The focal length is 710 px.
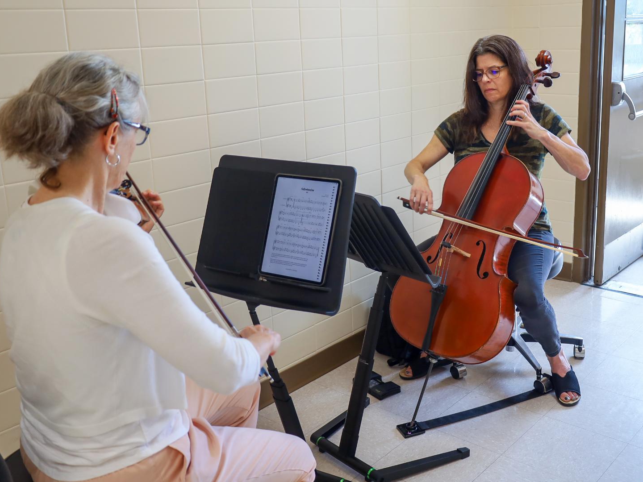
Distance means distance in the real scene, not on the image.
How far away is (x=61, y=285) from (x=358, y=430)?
1.18 metres

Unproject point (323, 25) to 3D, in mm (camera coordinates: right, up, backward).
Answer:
(9, 731, -2396)

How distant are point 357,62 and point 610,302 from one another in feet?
5.27

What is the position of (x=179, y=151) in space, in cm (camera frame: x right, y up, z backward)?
(-41, 26, -207)

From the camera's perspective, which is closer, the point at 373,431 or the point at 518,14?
the point at 373,431

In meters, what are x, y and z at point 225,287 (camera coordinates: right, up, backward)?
(-0.24, -0.12, -1.80)

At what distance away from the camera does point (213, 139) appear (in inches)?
84.4

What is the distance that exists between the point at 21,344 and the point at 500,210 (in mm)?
1408

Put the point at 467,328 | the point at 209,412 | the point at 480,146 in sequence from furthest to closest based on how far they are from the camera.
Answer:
the point at 480,146 > the point at 467,328 > the point at 209,412

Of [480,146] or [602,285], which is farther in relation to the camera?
[602,285]

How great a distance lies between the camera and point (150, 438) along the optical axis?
1.20 meters

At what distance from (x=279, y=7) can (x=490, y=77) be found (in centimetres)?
73

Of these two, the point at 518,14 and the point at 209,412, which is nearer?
the point at 209,412

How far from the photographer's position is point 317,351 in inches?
103

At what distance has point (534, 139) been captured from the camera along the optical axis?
229 cm

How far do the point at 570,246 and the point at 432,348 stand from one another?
1538 mm

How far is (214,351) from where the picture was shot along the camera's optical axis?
1112mm

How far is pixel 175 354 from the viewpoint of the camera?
3.55ft

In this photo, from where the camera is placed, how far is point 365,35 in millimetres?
2559

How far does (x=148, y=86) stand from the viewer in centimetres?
195

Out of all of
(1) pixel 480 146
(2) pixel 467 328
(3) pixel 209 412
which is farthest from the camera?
(1) pixel 480 146

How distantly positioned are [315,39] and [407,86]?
0.55m

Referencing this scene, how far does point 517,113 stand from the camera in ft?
6.94
